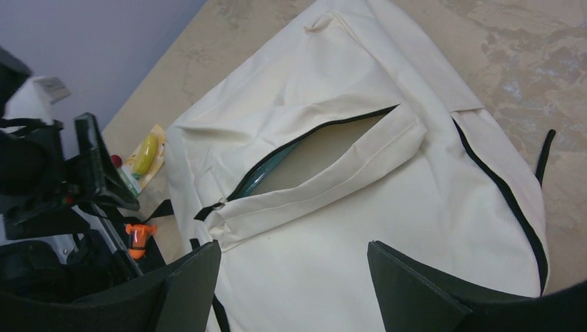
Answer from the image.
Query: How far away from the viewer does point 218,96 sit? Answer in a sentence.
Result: The distance from the camera to point 218,96 comes out to 38.0 centimeters.
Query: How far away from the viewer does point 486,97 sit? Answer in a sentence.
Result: The distance from the camera to point 486,97 comes out to 33.2 centimeters.
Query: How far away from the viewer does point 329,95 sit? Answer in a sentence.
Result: The distance from the camera to point 329,95 comes out to 26.2 centimeters.
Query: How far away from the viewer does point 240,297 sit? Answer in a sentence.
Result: The distance from the camera to point 240,297 comes out to 29.4 centimeters.
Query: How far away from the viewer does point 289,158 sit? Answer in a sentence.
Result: The distance from the camera to point 289,158 comes out to 29.9 centimeters.
